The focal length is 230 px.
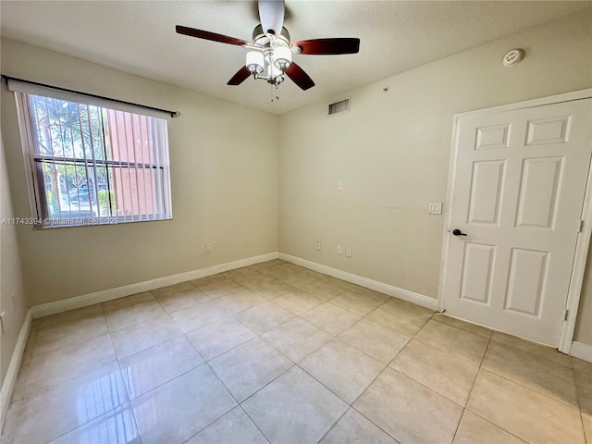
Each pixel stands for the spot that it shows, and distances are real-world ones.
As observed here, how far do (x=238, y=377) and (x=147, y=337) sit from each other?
41.0 inches

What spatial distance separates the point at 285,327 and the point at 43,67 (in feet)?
11.3

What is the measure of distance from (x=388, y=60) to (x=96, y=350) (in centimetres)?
383

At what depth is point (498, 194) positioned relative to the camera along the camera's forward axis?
2.15 metres

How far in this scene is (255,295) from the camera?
2936 mm

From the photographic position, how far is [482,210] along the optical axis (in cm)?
225

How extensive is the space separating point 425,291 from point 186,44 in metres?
3.57

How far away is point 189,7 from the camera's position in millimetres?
1729

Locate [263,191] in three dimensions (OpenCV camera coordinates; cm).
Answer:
(-59, -56, 417)

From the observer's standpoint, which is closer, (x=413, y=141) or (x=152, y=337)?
(x=152, y=337)

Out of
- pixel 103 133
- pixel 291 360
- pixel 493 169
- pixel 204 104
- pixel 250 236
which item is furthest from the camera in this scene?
pixel 250 236

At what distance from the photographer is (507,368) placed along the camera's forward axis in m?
1.75

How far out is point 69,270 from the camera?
2.50 metres

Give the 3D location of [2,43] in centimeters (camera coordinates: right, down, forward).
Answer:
(-260, -158, 204)

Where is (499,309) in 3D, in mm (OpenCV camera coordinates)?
(1961, 840, 2213)

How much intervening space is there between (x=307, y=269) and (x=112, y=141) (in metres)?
3.16

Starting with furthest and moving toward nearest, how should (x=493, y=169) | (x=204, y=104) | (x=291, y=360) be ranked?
(x=204, y=104) > (x=493, y=169) > (x=291, y=360)

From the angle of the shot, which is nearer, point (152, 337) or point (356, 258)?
point (152, 337)

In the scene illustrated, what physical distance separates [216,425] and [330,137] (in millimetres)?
3346

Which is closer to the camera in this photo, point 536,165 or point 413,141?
point 536,165

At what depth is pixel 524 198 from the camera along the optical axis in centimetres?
203

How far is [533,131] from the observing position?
1.95 meters

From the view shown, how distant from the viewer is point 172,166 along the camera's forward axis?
309 centimetres
